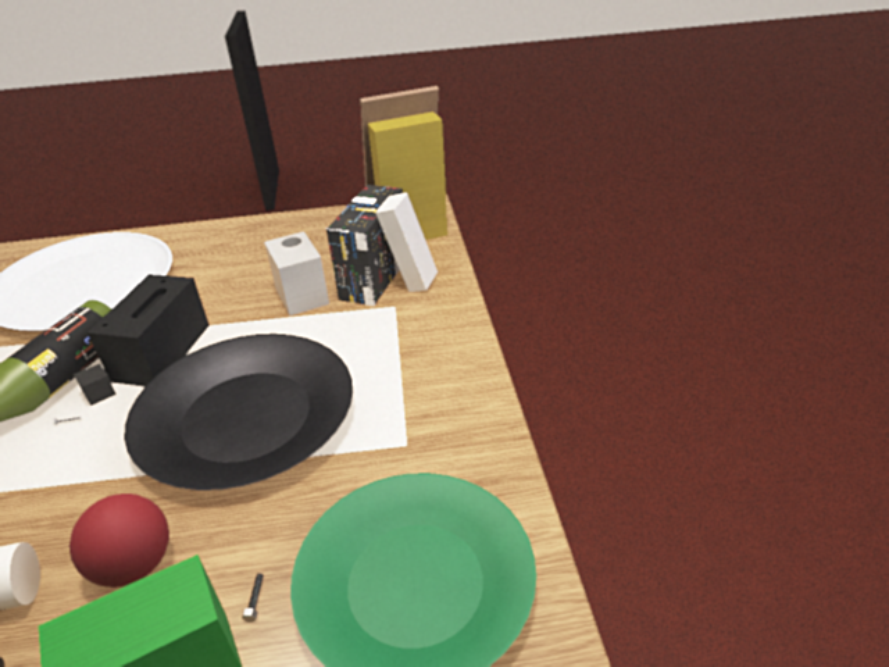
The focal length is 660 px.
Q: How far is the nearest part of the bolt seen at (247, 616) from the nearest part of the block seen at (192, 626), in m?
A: 0.009 m
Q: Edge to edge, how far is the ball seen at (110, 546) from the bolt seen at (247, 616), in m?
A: 0.070 m
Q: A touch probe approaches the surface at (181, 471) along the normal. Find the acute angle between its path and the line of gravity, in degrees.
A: 23°
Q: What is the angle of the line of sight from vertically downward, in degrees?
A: 52°
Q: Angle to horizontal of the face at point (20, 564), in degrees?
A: 90°
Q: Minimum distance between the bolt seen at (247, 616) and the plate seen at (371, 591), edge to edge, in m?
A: 0.030 m
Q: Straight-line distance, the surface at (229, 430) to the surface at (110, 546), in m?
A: 0.171 m
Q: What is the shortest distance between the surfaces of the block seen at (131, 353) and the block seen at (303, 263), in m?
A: 0.087 m
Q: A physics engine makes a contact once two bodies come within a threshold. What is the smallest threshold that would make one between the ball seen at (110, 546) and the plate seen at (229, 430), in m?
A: 0.028 m
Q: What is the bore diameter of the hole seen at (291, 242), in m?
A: 0.024 m
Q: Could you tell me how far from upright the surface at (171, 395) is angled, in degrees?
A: 67°
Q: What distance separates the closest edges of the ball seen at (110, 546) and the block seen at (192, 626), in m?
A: 0.044 m
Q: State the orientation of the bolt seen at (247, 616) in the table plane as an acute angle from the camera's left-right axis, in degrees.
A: 89°
